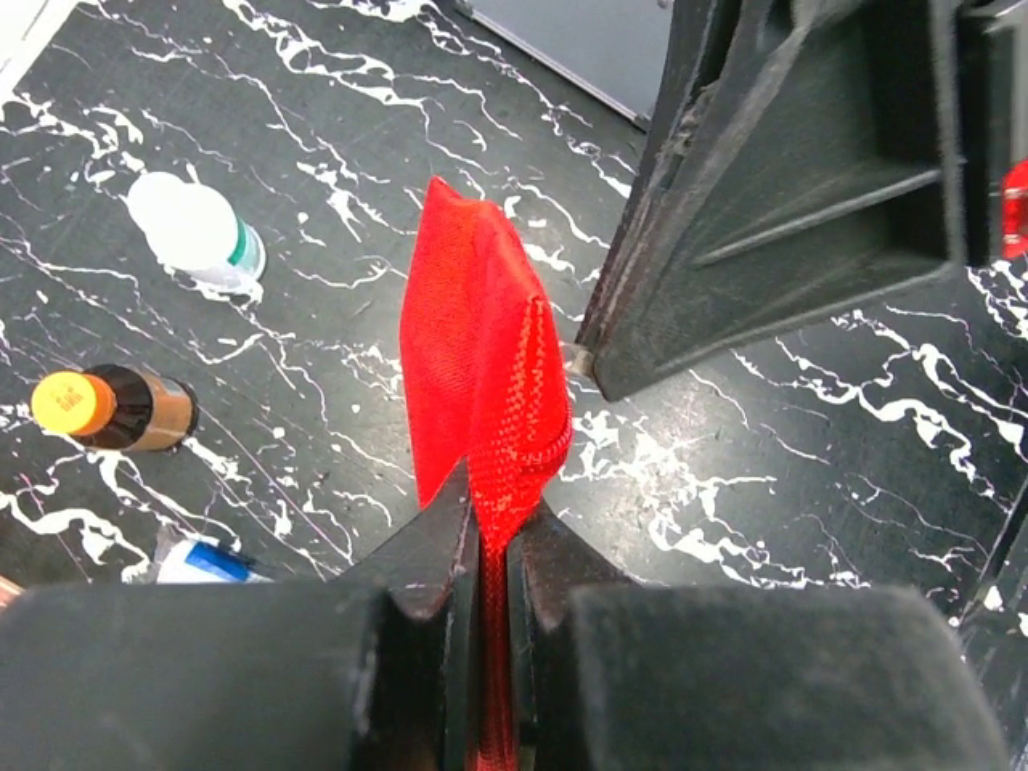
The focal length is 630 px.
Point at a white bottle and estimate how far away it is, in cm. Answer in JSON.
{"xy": [195, 232], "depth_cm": 31.2}
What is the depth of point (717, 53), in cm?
13.0
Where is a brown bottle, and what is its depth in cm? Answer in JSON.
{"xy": [108, 405], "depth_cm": 29.5}
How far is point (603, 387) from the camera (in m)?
0.144
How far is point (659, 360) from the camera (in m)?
0.142
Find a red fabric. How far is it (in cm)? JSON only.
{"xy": [505, 362], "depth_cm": 9.3}
